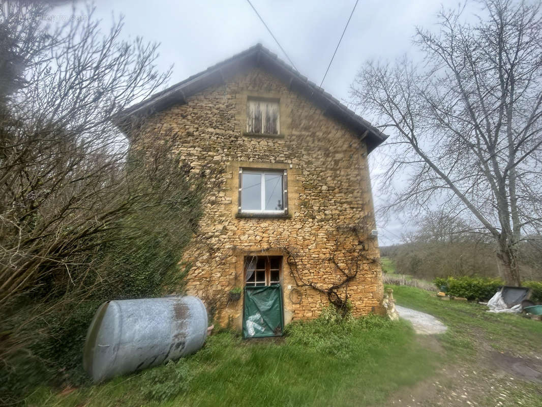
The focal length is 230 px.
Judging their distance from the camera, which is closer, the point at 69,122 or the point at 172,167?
the point at 69,122

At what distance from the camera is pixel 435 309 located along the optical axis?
1023cm

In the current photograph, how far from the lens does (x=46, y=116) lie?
2.76 meters

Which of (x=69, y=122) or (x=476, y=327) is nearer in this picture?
(x=69, y=122)

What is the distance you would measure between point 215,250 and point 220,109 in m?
4.39

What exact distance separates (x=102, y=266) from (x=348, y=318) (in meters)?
6.06

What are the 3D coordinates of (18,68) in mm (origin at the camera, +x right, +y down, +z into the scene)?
(-3068, -1641, 2846)

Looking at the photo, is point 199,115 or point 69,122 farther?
point 199,115

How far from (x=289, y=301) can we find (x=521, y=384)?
4607mm

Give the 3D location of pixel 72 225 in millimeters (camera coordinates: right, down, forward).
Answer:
(-2695, 300, 3178)

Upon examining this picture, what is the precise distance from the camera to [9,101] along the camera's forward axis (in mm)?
2598

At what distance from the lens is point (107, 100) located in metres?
3.09

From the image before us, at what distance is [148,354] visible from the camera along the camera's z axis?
3732mm

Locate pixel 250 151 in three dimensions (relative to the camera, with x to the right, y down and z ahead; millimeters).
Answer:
(-637, -1612, 7242)

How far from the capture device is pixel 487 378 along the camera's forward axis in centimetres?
432

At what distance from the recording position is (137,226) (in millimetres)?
4008

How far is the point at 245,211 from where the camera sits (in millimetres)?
6910

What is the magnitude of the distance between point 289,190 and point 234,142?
7.35 feet

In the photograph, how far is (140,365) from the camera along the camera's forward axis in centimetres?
368

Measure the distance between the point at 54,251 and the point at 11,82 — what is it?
2098 mm

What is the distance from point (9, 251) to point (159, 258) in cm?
320

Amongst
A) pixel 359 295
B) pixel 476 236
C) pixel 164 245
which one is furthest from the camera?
pixel 476 236

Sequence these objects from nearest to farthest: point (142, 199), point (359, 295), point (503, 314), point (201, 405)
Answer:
point (201, 405)
point (142, 199)
point (359, 295)
point (503, 314)
